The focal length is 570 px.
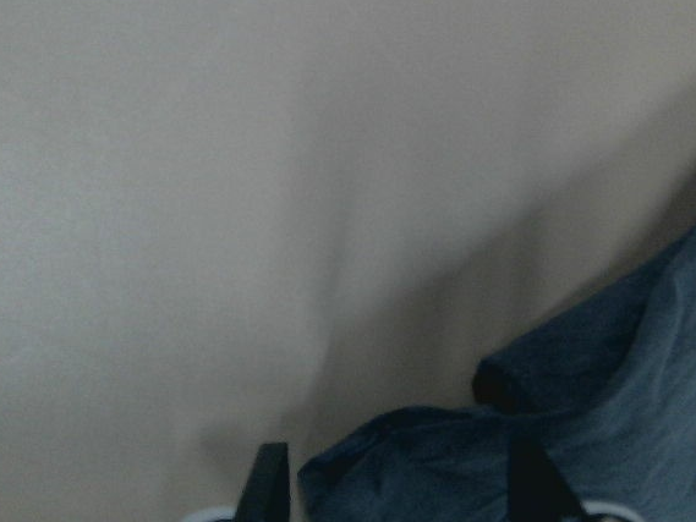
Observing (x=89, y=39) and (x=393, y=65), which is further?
(x=393, y=65)

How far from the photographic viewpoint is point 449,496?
18.3cm

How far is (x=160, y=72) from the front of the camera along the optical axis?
0.582ft

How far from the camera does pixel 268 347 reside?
7.39 inches

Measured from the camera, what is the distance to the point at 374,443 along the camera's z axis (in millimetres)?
186

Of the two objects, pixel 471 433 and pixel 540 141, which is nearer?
pixel 471 433

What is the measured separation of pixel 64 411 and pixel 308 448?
0.251ft

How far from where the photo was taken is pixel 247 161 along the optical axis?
185mm

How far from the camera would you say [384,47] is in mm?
196

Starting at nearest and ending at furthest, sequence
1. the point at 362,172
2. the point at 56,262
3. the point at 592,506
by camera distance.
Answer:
the point at 592,506, the point at 56,262, the point at 362,172

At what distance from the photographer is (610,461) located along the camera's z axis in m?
0.192

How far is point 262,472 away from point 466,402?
0.097 metres

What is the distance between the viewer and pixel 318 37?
0.190 meters

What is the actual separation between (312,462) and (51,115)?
13.4cm

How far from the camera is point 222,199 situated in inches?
7.21

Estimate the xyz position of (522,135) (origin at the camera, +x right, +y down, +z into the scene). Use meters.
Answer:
(0.065, -0.047, 0.210)

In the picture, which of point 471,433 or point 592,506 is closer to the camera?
point 592,506

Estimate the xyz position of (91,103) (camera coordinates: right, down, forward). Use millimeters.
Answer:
(-77, -48, 173)

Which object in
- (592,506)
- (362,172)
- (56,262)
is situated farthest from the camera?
(362,172)

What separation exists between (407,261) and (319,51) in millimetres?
77

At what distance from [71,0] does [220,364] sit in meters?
0.119

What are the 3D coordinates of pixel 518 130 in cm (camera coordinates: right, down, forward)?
(6.3, -4.8, 21.0)

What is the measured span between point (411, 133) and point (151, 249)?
96mm
